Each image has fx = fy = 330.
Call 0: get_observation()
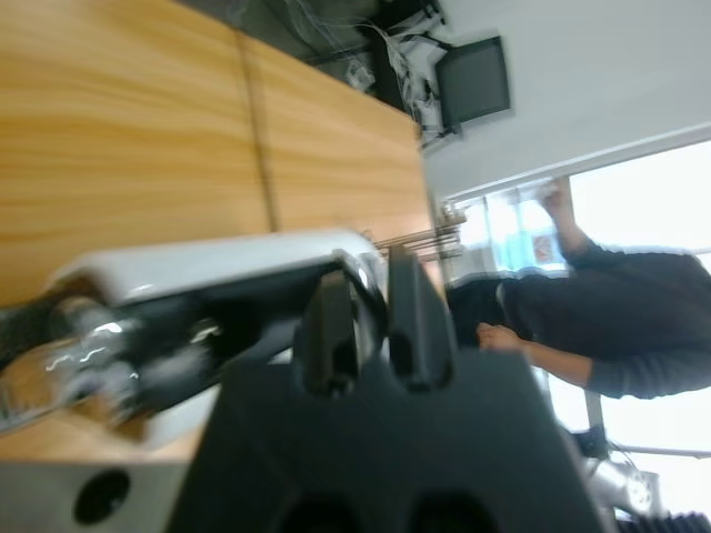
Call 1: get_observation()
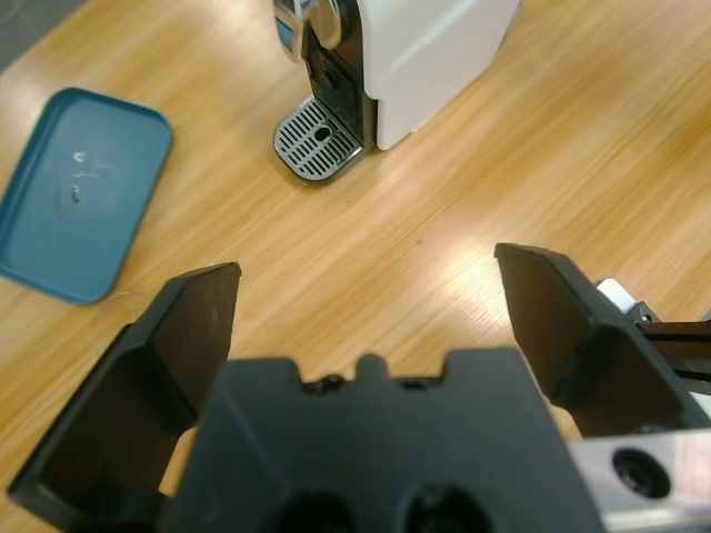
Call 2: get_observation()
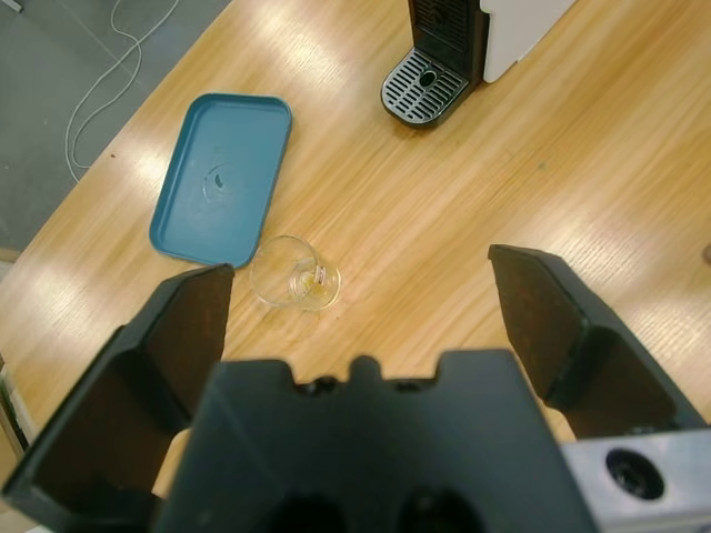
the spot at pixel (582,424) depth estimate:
3.1 in
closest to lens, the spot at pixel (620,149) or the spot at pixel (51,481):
the spot at pixel (51,481)
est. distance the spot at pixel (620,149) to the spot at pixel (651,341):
7.6 in
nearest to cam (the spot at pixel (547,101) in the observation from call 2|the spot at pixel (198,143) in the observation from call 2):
the spot at pixel (547,101) in the observation from call 2
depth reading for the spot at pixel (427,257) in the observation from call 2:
14.5 in
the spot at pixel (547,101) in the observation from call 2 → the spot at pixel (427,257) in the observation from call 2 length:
8.4 in
